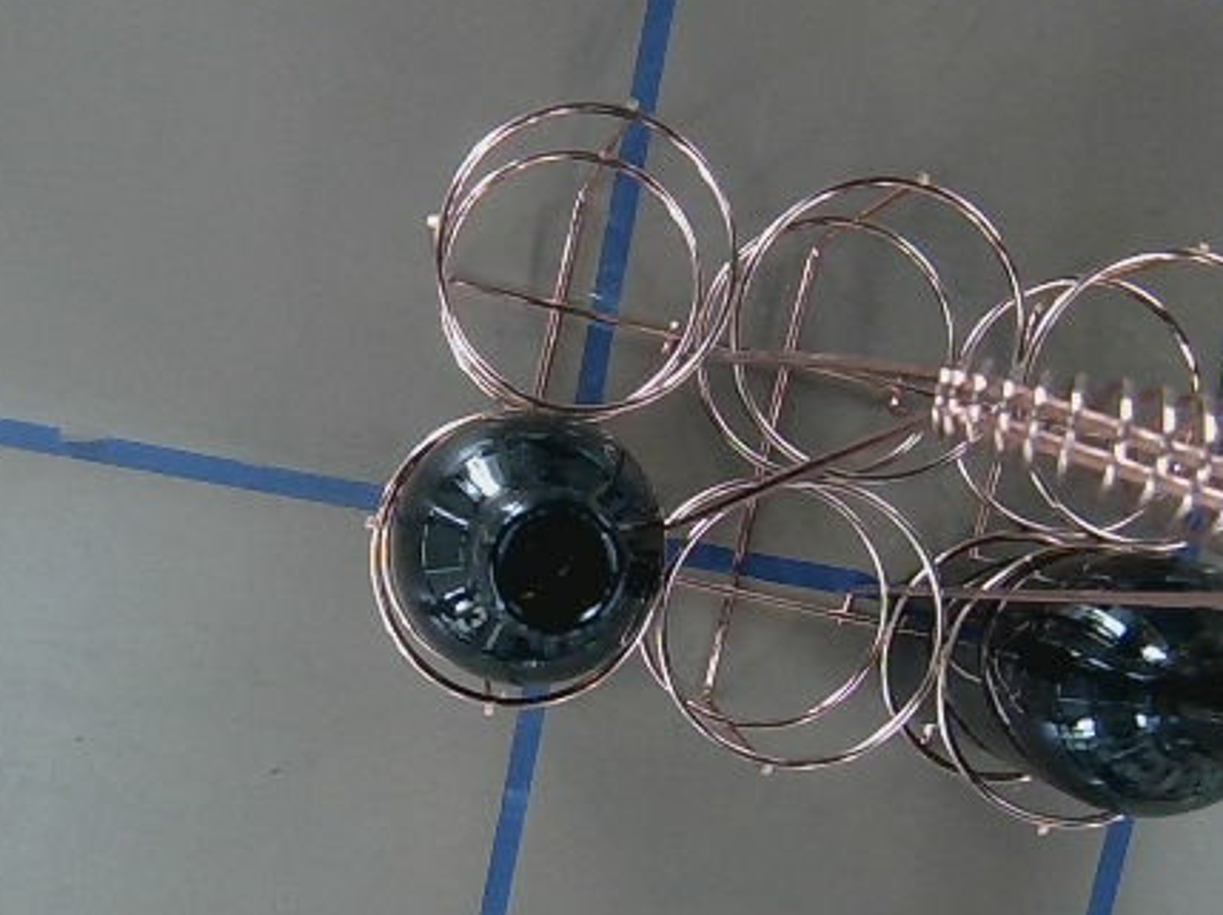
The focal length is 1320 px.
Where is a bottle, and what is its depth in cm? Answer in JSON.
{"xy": [531, 545], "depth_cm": 24.3}
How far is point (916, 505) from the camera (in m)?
0.501
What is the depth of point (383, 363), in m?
0.486
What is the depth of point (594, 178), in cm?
48.0
